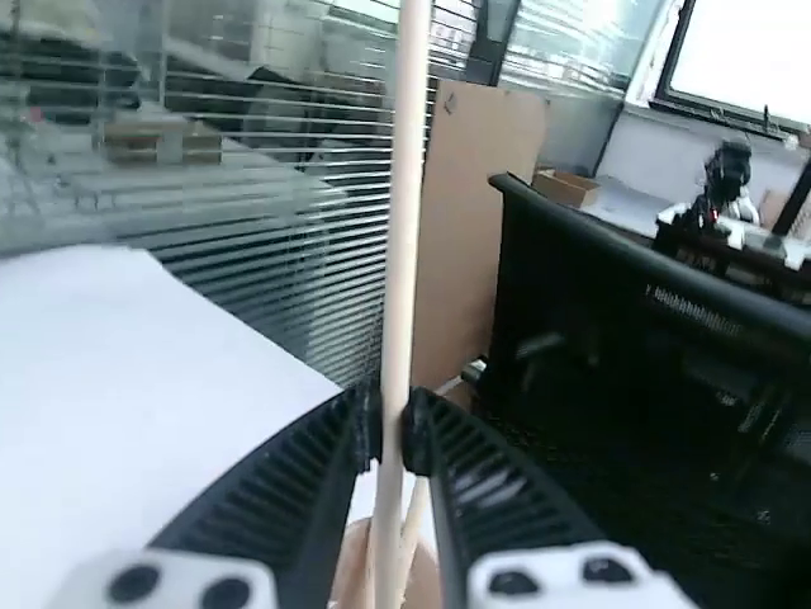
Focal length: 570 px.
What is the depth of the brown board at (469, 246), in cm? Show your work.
Physical size ≈ 65.8 cm
Edge pixels: (447, 380), (495, 88)
Size in the image = √((495 − 447)² + (380 − 88)²) = 296 px
Distance from the camera = focal length × physical size ÷ size in the image = 570 × 65.8 ÷ 296 = 126.7 cm
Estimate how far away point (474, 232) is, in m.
1.252
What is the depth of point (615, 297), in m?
0.540
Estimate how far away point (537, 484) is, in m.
0.096
